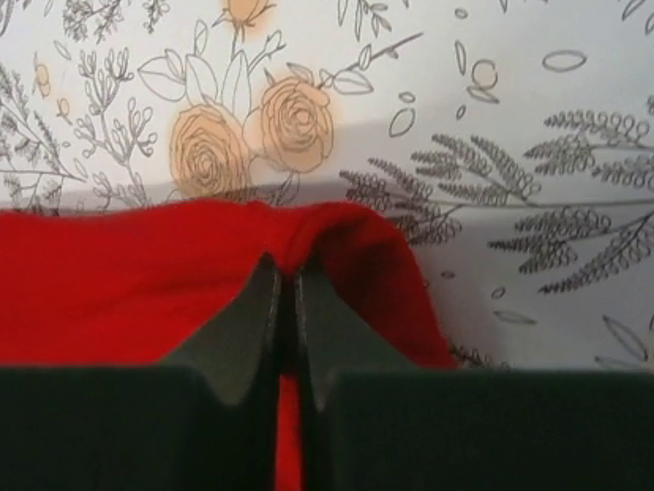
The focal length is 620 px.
Distance from the claw tips to the cloth located at (75,283) is estimated at 14.9 cm.
